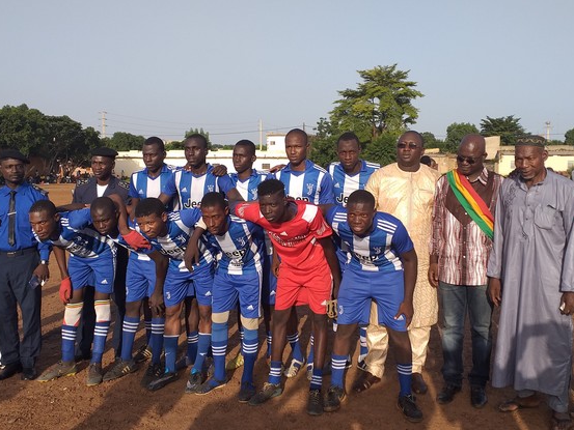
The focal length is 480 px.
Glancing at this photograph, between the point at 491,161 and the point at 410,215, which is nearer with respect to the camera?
the point at 410,215

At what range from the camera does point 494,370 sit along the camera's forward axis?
166 inches

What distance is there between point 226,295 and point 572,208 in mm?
3140

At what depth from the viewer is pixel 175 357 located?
5109mm

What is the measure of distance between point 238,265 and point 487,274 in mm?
2297

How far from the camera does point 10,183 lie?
513 cm

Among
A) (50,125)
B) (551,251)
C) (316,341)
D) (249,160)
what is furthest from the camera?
(50,125)

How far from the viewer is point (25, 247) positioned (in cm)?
510

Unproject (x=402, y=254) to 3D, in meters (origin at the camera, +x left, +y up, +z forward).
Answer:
(-1.01, -0.34, 4.20)

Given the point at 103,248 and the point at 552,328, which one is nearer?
the point at 552,328

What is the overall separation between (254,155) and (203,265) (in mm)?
1811

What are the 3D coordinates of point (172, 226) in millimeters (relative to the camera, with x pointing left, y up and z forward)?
(1123, -110, 4739)

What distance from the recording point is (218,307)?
4751mm

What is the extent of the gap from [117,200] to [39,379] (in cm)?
203

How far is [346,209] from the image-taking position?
163 inches

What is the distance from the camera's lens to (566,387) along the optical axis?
396 cm

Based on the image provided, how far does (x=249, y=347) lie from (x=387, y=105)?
41.2m

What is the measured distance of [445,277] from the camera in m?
4.40

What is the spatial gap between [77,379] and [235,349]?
1776 millimetres

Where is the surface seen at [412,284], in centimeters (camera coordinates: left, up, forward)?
(-111, -61, 425)

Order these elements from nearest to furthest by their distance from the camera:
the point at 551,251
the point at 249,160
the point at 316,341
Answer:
1. the point at 551,251
2. the point at 316,341
3. the point at 249,160

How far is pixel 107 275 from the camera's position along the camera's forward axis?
5197mm

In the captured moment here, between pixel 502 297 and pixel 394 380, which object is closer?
pixel 502 297
